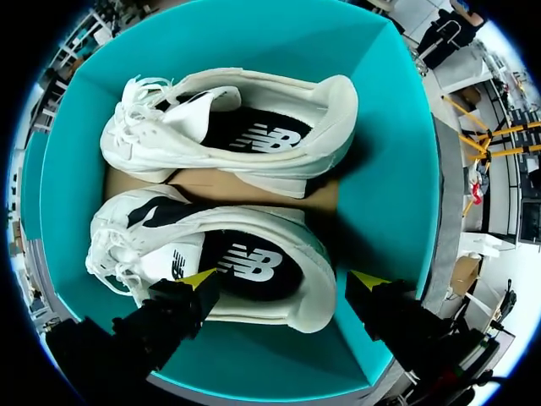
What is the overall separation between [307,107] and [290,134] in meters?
0.030

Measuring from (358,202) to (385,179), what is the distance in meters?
0.043

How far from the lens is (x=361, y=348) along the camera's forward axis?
0.102 metres

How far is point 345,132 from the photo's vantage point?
8.4 cm

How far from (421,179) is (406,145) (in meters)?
0.026

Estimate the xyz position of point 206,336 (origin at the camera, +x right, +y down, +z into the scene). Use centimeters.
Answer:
(-7.2, 11.9, 12.2)

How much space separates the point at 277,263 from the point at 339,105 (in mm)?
124

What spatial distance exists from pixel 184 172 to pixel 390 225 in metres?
0.212

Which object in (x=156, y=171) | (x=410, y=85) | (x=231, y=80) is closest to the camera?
(x=410, y=85)

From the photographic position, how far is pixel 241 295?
0.135 metres

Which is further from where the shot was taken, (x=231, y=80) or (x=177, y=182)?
(x=177, y=182)

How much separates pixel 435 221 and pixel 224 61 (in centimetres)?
23.5

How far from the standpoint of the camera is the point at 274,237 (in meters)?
0.103

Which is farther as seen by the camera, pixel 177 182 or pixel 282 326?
pixel 177 182

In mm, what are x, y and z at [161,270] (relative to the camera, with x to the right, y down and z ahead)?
(-91, 46, 104)

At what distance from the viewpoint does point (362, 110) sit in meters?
0.141

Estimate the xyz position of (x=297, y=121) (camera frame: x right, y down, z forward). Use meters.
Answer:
(0.013, -0.079, 0.149)

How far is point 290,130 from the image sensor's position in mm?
149

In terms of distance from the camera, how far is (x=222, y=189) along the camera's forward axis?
7.45 inches

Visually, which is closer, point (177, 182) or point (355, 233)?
point (355, 233)

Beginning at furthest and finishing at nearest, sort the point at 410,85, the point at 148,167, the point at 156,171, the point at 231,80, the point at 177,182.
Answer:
1. the point at 177,182
2. the point at 156,171
3. the point at 148,167
4. the point at 231,80
5. the point at 410,85

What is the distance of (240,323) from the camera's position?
0.153 metres

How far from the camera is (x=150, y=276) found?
0.340 ft
